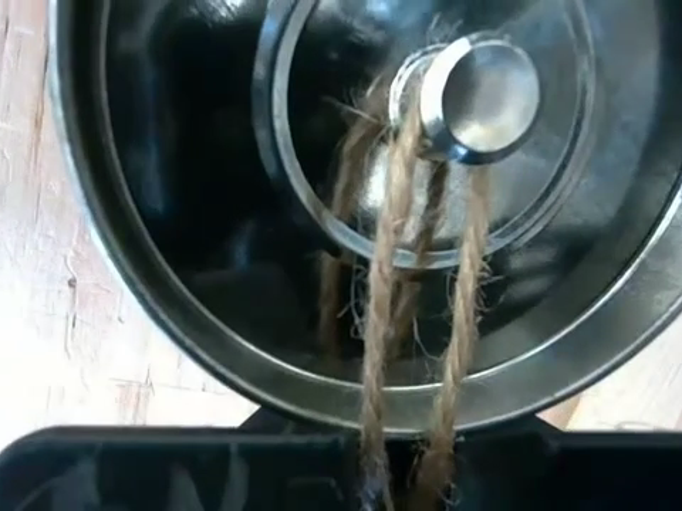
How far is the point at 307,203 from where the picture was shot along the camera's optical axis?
0.09m

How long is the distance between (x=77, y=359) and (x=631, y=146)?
147 millimetres

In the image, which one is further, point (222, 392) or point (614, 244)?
point (222, 392)

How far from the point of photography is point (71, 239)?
0.12 metres

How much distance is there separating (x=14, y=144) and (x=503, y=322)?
0.12 metres

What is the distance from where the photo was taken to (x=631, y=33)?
3.21 inches

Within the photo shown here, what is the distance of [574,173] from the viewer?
3.35 inches

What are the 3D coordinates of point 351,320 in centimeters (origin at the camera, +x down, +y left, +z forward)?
(1.2, -0.2, 8.4)

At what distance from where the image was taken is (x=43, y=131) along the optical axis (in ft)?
0.37

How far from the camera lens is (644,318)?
0.08 m

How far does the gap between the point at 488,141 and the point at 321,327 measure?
0.134ft

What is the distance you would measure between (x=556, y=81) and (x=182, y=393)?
0.13m

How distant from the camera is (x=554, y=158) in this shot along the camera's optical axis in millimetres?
85

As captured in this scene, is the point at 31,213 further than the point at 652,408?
No

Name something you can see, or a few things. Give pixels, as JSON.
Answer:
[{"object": "squat silver holder", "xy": [361, 213]}]

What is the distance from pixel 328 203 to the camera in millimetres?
85

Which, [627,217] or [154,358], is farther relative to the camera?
[154,358]

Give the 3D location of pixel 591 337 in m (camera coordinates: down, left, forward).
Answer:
(0.013, -0.041, 0.077)
